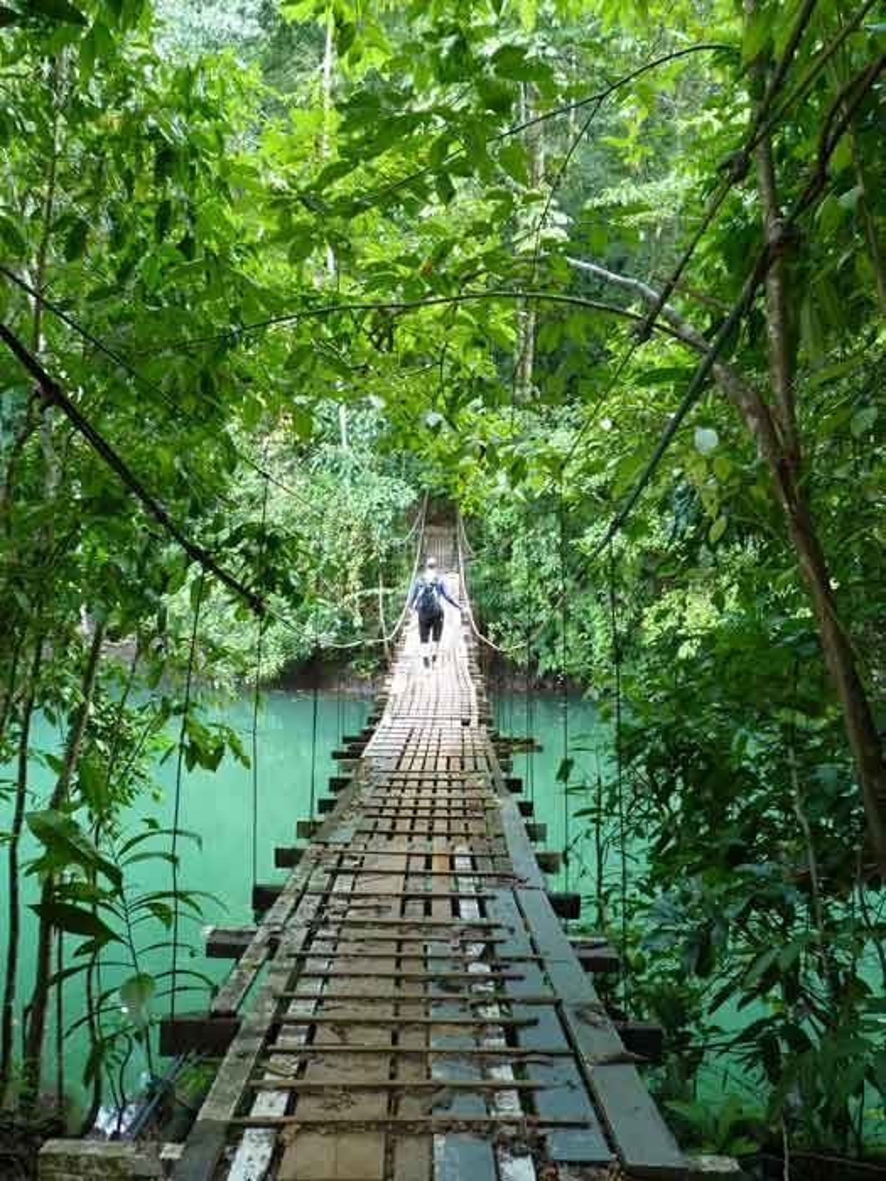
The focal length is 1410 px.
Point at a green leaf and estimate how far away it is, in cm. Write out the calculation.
Pixel: (71, 844)
Opposite edges: (29, 812), (122, 883)
Size in the image = sqrt((122 - 29)^2 + (883 - 812)^2) = 117 px
Physical size: about 27.6 cm
Depth = focal length * physical size / size in the image = 1410 * 27.6 / 117 = 332.6 cm
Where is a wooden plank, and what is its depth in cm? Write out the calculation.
Pixel: (605, 1055)
Opposite edges: (520, 889), (662, 1176)
Size in the image = sqrt((662 - 520)^2 + (1176 - 889)^2) = 320 px
Physical size: about 94.5 cm
Depth = focal length * physical size / size in the image = 1410 * 94.5 / 320 = 416.4 cm
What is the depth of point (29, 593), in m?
5.282
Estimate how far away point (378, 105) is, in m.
3.831
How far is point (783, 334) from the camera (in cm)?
375.0
